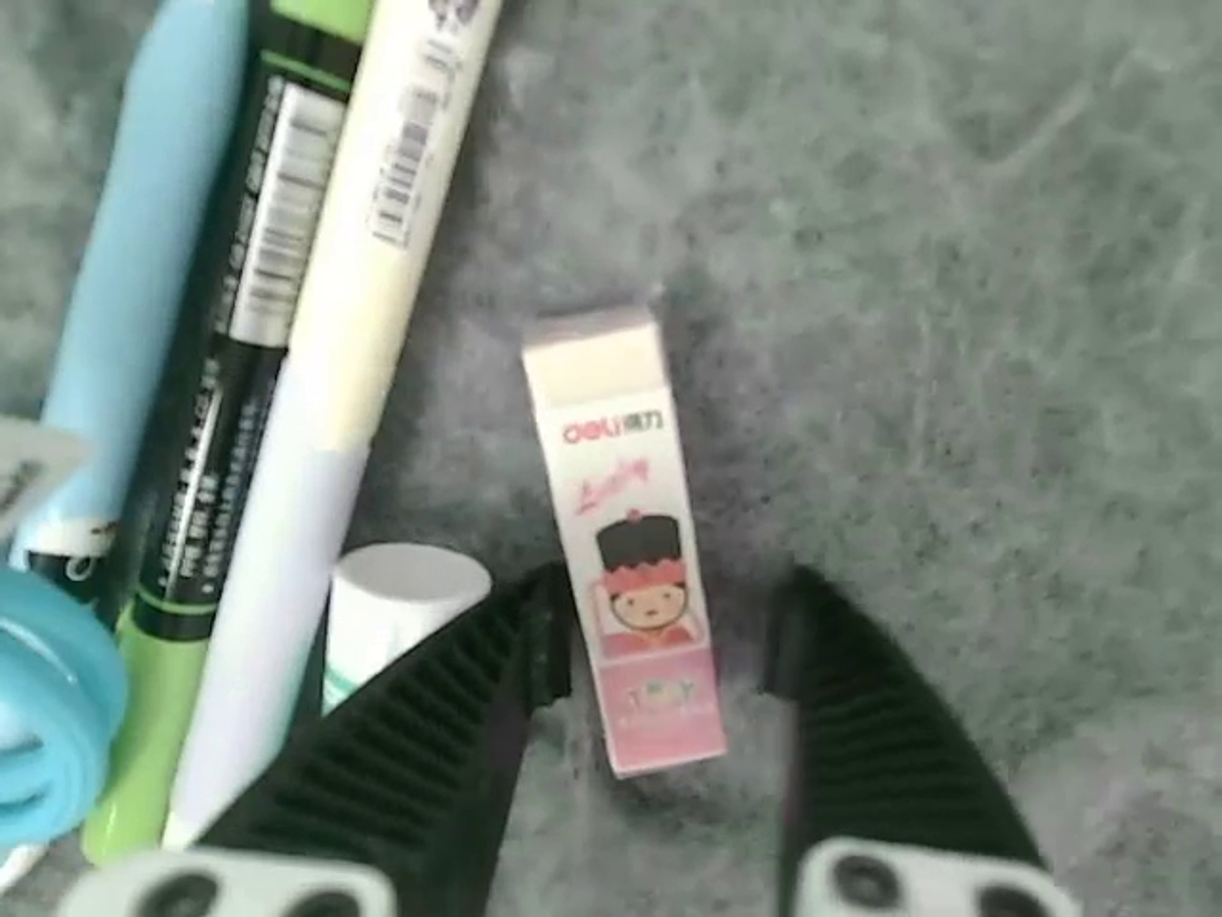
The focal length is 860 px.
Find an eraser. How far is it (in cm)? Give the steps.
Pixel: (621, 516)
Edges: (584, 313), (677, 764)
Apparent size = sqrt((677 - 584)^2 + (764 - 313)^2) = 460 px
Actual size ≈ 6.2 cm
Distance from the camera = focal length * actual size / apparent size = 860 * 6.2 / 460 = 11.6 cm
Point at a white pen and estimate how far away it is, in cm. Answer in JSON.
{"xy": [365, 287], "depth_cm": 9.7}
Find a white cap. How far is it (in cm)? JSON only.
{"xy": [392, 593], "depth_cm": 10.7}
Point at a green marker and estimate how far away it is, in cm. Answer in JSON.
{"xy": [237, 346], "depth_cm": 10.0}
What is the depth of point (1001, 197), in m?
0.107
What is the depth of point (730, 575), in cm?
12.0
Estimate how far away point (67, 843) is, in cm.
13.0
